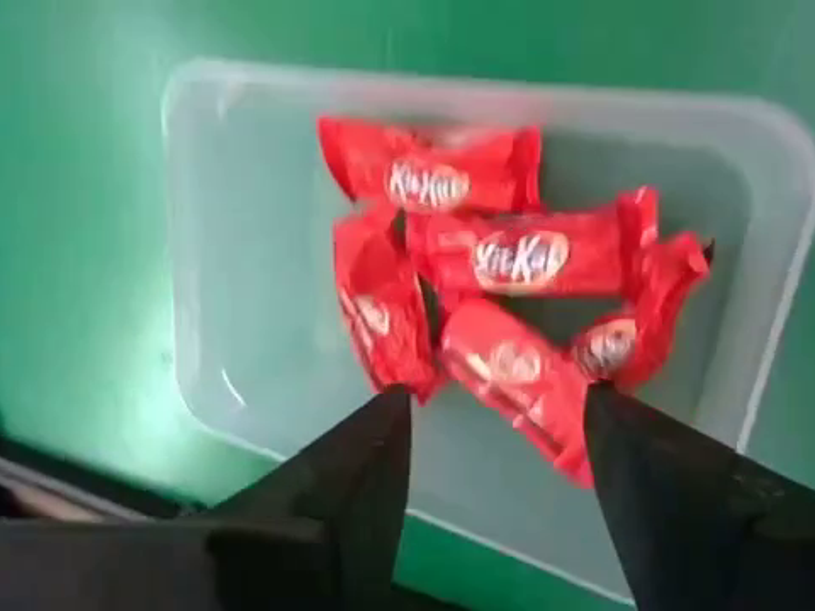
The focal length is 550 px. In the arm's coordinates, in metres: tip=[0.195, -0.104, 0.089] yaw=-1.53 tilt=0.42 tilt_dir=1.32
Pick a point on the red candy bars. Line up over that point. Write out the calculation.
Red candy bars: at (489, 306)
Going straight down, the gripper lands at: (583, 311)
Error right in the image: about -0.028 m
Error up in the image: about 0.003 m
Image right, in the arm's axes = (cos(yaw), sin(yaw)) = (cos(-1.53), sin(-1.53)) = (0.041, -0.999)
Image up, in the arm's axes = (-sin(yaw), cos(yaw)) = (0.999, 0.041)
Move = error right * image right + error up * image up = -0.028 * (0.041, -0.999) + 0.003 * (0.999, 0.041) = (0.002, 0.028) m
Target = tip + move = (0.195, -0.104) + (0.002, 0.028) = (0.197, -0.076) m
Length of the move = sqrt(0.002^2 + 0.028^2) = 0.028 m
Lined up already (within 0.02 m)? 0.028 >= 0.02, so no
